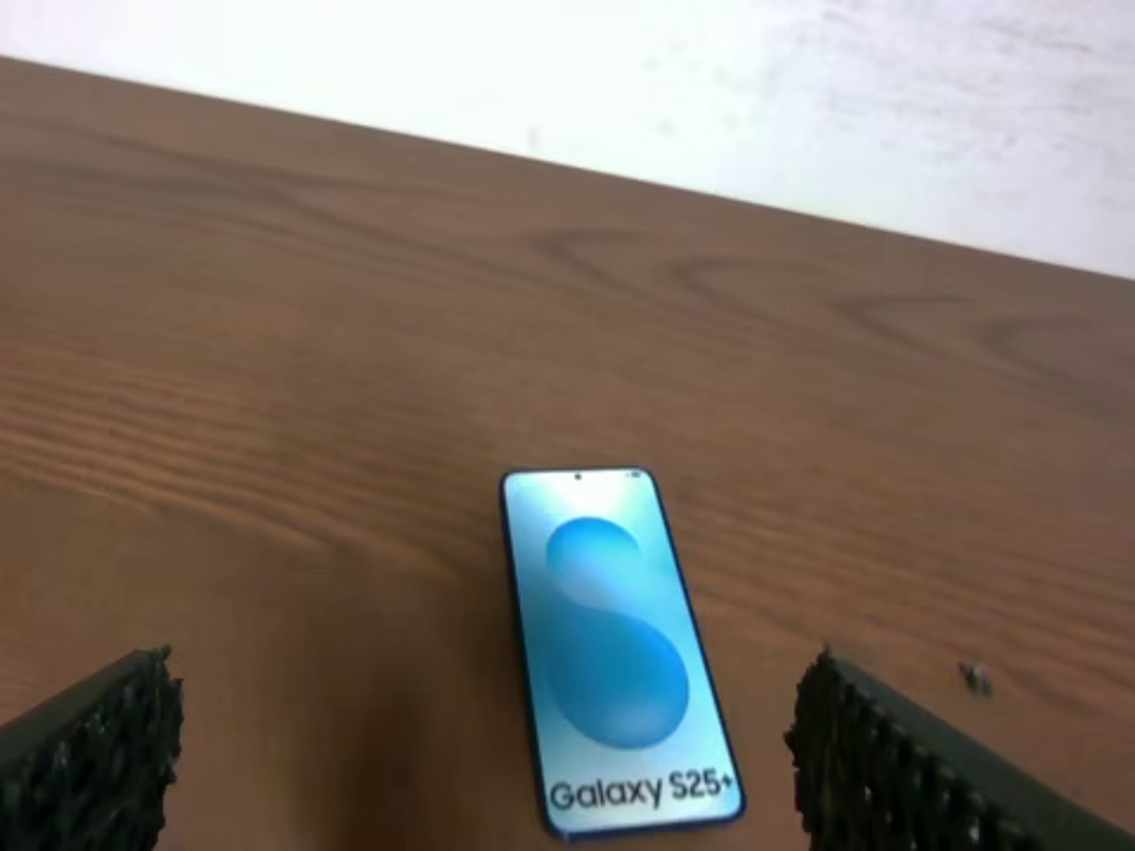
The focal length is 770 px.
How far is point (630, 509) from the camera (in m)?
0.35
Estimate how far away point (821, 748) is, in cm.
9.1
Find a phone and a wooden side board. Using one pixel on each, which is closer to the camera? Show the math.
Phone: pixel (637, 771), depth ≈ 27.9 cm
Wooden side board: pixel (164, 339), depth ≈ 40.4 cm
Comparison: 27.9 < 40.4
Closer: phone
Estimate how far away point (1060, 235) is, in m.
0.53
